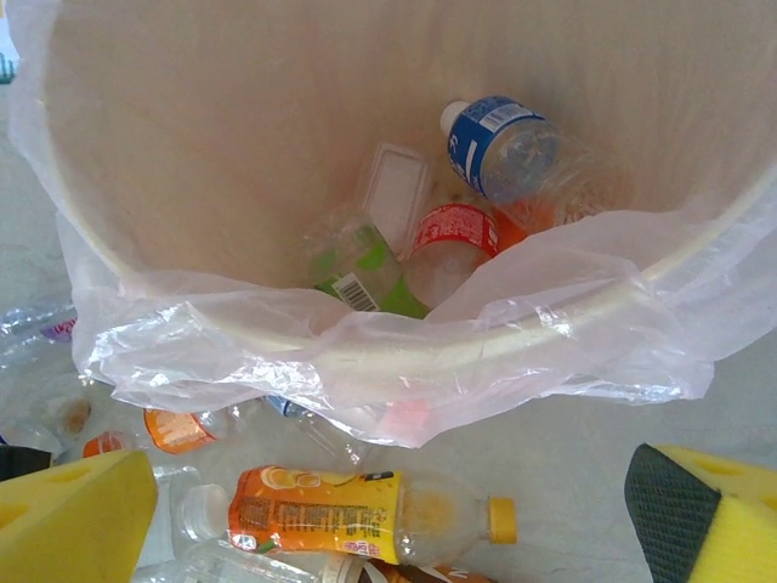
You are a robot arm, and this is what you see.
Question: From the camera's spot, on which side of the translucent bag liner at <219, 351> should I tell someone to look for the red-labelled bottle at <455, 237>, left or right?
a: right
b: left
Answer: a

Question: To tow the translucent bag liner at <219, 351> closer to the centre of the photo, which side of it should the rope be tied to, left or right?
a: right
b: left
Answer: a

